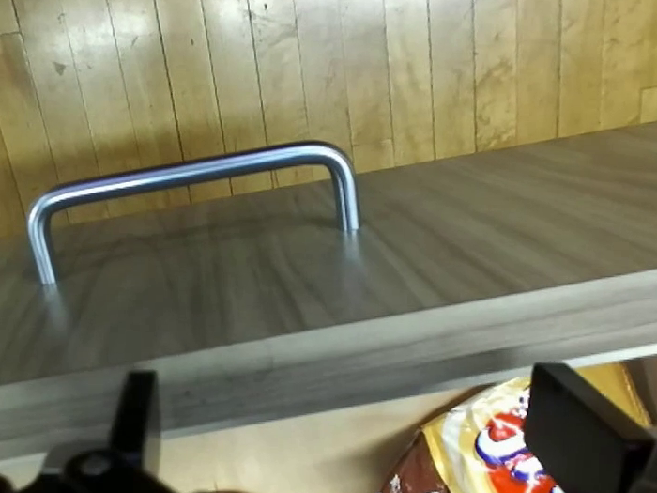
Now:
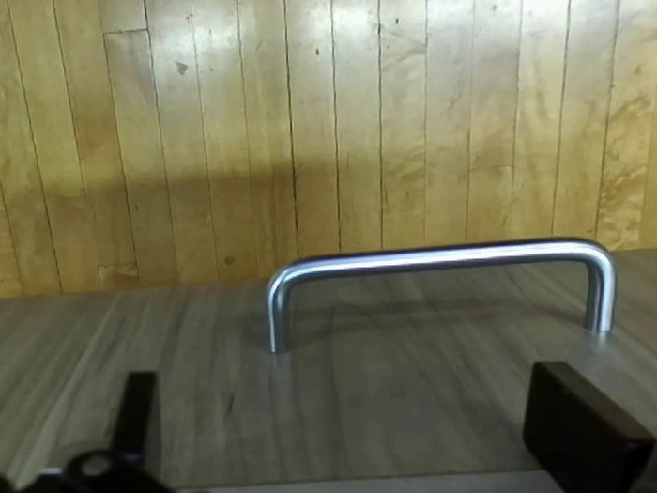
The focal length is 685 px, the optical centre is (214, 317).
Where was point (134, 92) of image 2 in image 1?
[14, 96]
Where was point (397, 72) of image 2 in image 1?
[272, 56]
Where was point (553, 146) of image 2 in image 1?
[427, 115]
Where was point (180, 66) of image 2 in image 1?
[58, 66]
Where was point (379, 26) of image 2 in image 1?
[249, 13]
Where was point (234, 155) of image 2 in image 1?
[123, 150]
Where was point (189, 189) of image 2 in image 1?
hidden
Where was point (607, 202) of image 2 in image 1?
hidden
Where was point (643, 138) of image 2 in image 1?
[509, 101]
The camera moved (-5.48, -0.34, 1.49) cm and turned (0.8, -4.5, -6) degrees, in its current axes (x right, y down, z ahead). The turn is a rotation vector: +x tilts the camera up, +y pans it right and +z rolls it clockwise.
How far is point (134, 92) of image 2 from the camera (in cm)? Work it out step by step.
Match in image 1: (14, 96)
Lens distortion: small
Without the rotation = (14, 96) rotated by (-0.8, 4.5, 6) degrees = (95, 94)
Parallax in x = 95 − 134 = -39 px
Pixels from centre = 95 − 214 = -119 px
Depth = (focal length × move right − pixels from centre × move ahead) / parallax = (685 × (-5.48) − (-119) × 1.49) / (-39) = (-3753.8 − (-177.31)) / (-39) = -3576.49 / (-39) = 91.7 cm
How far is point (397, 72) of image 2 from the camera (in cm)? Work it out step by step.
Match in image 1: (272, 56)
Lens distortion: small
Without the rotation = (272, 56) rotated by (-0.8, 4.5, 6) degrees = (353, 74)
Parallax in x = 353 − 397 = -44 px
Pixels from centre = 353 − 214 = 139 px
Depth = (focal length × move right − pixels from centre × move ahead) / parallax = (685 × (-5.48) − 139 × 1.49) / (-44) = (-3753.8 − 207.11) / (-44) = -3960.91 / (-44) = 90.0 cm
